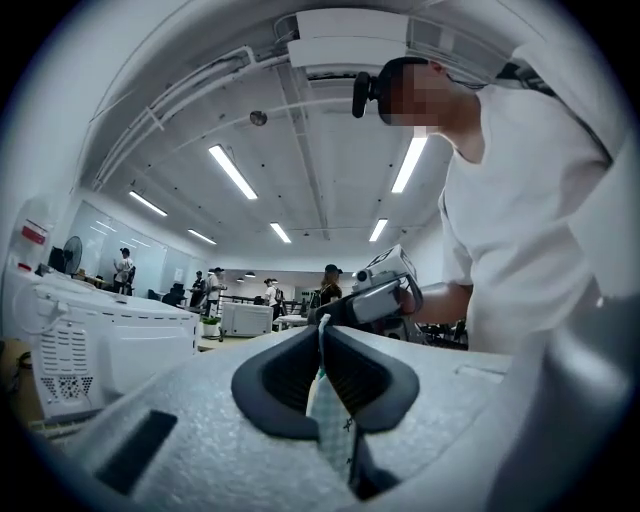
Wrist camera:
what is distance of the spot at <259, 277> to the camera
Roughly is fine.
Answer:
Approximately 214 inches
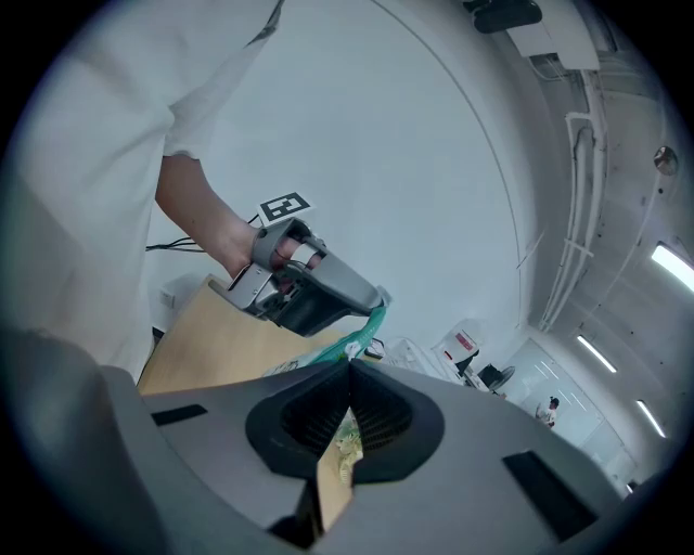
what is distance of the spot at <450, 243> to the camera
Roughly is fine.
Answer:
Approximately 36 inches
